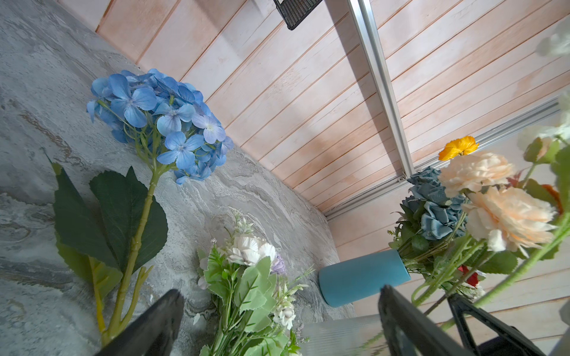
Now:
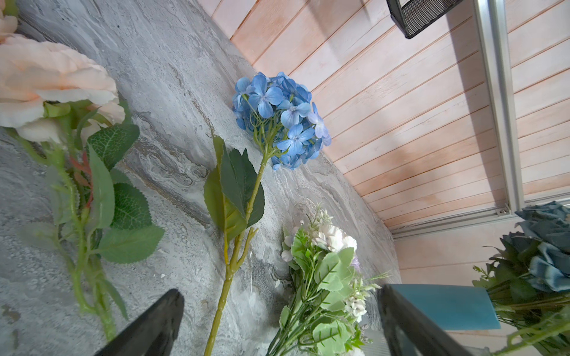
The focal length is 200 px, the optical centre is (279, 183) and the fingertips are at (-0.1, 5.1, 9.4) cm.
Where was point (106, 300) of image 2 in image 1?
out of view
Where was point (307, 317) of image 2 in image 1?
[232, 348]
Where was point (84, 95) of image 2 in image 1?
out of view
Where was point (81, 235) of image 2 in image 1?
out of view
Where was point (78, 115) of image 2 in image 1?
out of view
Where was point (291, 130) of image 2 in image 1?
[169, 140]
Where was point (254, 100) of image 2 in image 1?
[119, 107]
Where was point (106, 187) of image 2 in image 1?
out of view
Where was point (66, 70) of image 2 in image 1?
out of view
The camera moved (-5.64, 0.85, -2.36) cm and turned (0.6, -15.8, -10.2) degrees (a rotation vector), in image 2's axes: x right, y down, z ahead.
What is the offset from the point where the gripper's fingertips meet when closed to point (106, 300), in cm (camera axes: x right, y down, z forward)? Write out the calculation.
In image 1: out of view, so can't triangulate
Depth by eye ≈ 14.6 cm
Right of the camera ≈ -12.7 cm
Down from the camera ≈ 8.0 cm
Offset = (right, down, depth) − fingertips = (-12.7, 8.0, 14.6) − (-0.1, 5.1, 9.4) = (-12.6, 2.9, 5.2) cm
Between the fingers? no
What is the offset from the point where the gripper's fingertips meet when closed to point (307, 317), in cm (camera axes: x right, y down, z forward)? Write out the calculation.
In image 1: (232, 348)
Lens distortion: small
With the camera's turn undone = (232, 348) rotated by (-0.6, 15.8, 10.2) degrees = (260, 338)
Parallax in x = 260 − 307 = -47 px
Pixels from centre = 260 − 279 = -19 px
Depth = (focal length × move right − pixels from centre × move ahead) ÷ parallax = (200 × (-5.64) − (-19) × (-2.36)) ÷ (-47) = (-1128 − 44.84) ÷ (-47) = -1172.84 ÷ (-47) = 25.0 cm
Right of the camera ≈ 3.6 cm
Down from the camera ≈ 15.7 cm
Offset = (right, down, depth) − fingertips = (3.6, 15.7, 25.0) − (-0.1, 5.1, 9.4) = (3.7, 10.6, 15.6) cm
Between the fingers? no
